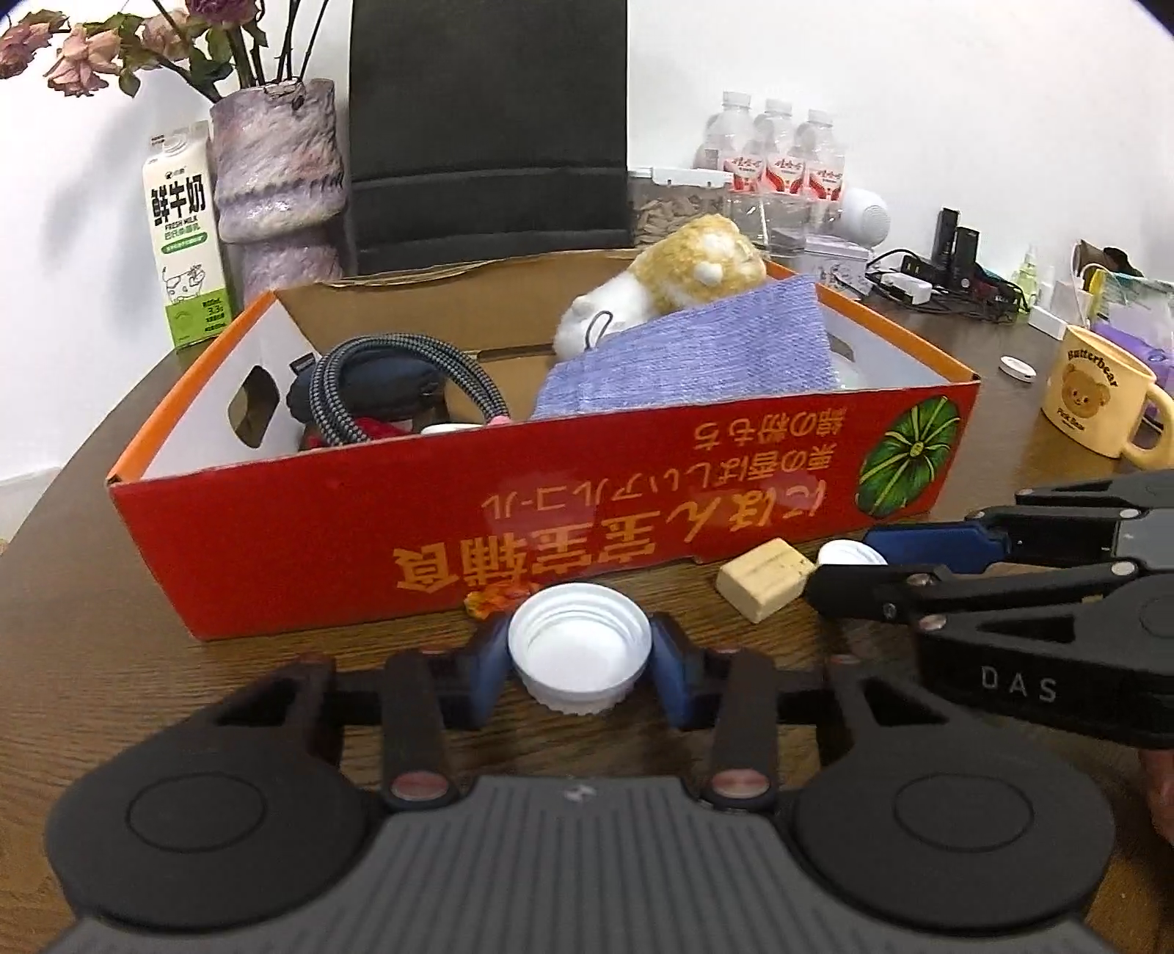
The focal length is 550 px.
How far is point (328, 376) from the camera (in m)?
0.190
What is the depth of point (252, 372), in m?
0.237
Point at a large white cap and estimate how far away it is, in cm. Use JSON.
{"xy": [580, 650], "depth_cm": 14.5}
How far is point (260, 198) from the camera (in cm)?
37.8
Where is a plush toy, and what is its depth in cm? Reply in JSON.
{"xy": [698, 272], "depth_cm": 26.5}
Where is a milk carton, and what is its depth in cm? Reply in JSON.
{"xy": [184, 243], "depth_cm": 39.5}
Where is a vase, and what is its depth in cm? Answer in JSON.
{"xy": [279, 184], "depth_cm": 37.6}
